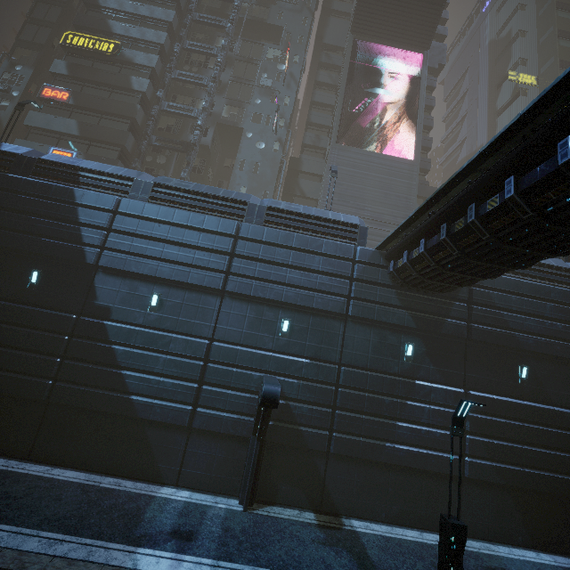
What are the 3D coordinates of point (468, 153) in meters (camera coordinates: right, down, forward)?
(34.73, -24.80, 53.81)

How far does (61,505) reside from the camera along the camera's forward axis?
30.2 feet

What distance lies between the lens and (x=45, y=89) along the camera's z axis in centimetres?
2602

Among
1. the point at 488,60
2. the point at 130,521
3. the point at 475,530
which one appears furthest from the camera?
the point at 488,60

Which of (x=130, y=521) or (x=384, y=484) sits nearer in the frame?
(x=130, y=521)

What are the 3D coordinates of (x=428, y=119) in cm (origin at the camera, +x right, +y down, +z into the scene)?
(1725, -1982, 3419)

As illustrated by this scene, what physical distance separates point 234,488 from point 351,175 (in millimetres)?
26759

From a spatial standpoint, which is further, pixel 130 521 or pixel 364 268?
pixel 364 268

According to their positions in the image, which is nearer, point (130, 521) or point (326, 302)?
point (130, 521)

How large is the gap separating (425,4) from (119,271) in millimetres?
41140

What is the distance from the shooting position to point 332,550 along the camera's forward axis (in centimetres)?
952

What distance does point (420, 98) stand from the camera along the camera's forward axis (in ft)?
102

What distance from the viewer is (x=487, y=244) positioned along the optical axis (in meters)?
8.59

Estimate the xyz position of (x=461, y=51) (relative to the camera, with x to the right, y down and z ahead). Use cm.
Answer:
(4001, -5291, 6450)

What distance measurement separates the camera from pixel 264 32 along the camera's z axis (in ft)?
114

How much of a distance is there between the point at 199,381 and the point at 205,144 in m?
25.6

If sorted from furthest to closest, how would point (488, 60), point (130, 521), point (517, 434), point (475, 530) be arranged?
point (488, 60)
point (517, 434)
point (475, 530)
point (130, 521)

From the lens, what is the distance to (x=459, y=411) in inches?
324

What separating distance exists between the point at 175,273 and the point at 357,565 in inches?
502

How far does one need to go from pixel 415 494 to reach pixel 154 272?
15.2 metres

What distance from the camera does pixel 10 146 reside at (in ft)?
49.8

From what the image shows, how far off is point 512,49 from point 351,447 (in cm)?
6767

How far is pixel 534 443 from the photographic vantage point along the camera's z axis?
12914mm
